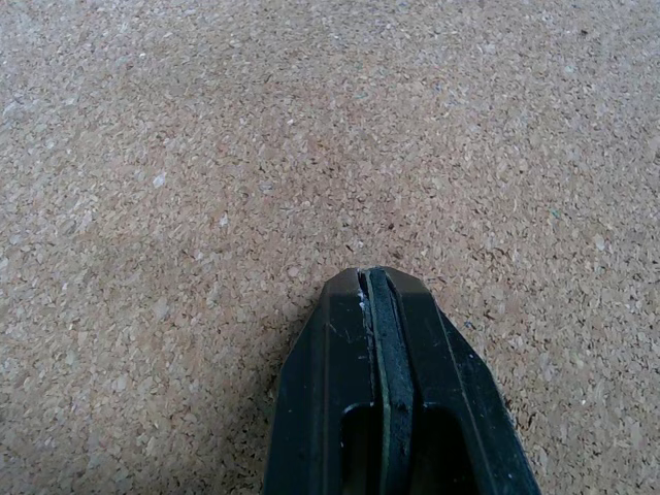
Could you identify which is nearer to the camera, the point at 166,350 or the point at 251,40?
the point at 166,350

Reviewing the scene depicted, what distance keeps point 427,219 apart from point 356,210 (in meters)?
0.020

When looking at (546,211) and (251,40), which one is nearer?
(546,211)

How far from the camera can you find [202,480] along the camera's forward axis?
0.291 feet

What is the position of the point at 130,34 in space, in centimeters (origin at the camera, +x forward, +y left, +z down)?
(14.3, 7.1, -7.6)

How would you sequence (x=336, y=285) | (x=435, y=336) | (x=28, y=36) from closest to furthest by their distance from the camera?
(x=435, y=336), (x=336, y=285), (x=28, y=36)

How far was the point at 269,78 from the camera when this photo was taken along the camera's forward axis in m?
0.135

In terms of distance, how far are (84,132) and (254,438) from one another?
0.105 m

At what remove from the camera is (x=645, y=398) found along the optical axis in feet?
0.316

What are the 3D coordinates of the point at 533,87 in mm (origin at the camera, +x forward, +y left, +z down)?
(135, -69, -55)

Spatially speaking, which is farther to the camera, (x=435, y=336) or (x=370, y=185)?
(x=370, y=185)

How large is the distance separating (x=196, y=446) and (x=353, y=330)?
2.01 inches

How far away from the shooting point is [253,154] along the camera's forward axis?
123 mm

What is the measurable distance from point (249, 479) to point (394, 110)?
0.364ft

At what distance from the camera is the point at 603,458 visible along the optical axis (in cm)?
9.1

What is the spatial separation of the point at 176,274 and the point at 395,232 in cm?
6.0

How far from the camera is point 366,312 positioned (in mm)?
75

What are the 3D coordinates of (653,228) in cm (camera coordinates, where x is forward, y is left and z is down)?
(11.5, -9.3, -0.6)

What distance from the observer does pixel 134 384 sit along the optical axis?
0.316 feet

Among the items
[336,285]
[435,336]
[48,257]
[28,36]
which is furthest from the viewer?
[28,36]

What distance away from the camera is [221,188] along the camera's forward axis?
0.387ft

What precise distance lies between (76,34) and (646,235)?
0.196 meters

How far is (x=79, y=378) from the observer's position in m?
0.097
